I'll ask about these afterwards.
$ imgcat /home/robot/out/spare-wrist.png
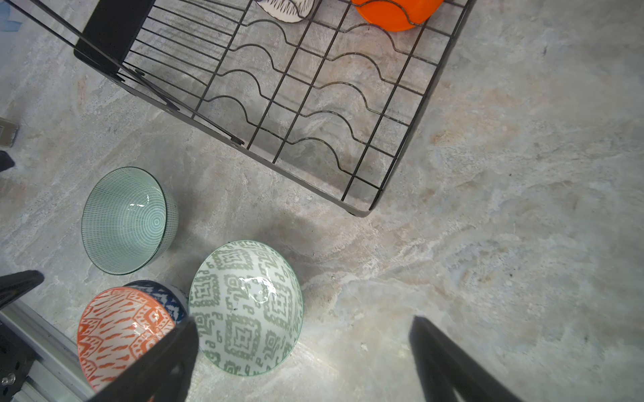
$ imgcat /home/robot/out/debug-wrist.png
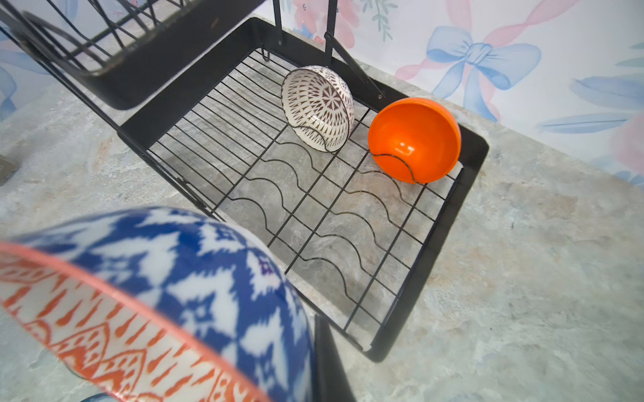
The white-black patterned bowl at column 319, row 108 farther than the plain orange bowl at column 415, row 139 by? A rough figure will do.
Around 5 centimetres.

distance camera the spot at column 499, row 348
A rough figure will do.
Around 27 centimetres.

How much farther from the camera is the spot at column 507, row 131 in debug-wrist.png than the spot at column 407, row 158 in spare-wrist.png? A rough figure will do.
11 centimetres.

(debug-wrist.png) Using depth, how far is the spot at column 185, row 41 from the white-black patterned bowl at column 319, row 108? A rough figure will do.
Around 26 centimetres.

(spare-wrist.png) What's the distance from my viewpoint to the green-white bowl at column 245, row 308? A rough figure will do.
Around 26 centimetres.

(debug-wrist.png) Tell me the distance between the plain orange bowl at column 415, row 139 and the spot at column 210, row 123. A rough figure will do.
Around 32 centimetres.

